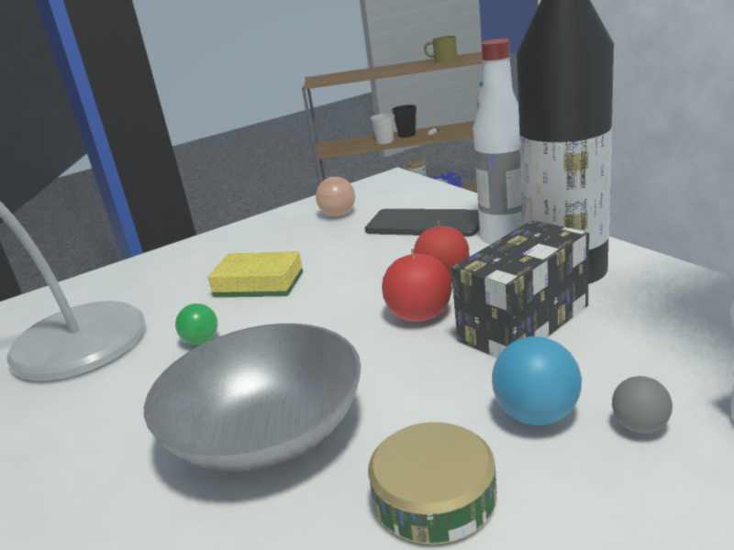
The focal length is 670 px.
Question: Is it the can @ (433,482) or the bowl @ (254,396) that's closer to the camera?
Answer: the can

Question: please estimate depth for the ball @ (537,380)
Answer: ~47.9 cm

Question: the spot at pixel (465,490) further from lens than the spot at pixel (144,521)
Answer: no

Question: Need the farther of the spot at pixel (412,503) and the spot at pixel (405,129) from the camera.
Answer: the spot at pixel (405,129)

Question: Need the closer of the spot at pixel (372,465) and the spot at pixel (632,196) to the camera.
Answer: the spot at pixel (372,465)

Question: Report the point-to-point distance between the bowl @ (254,396) and the spot at pixel (372,465).
Answer: ~17.4 cm

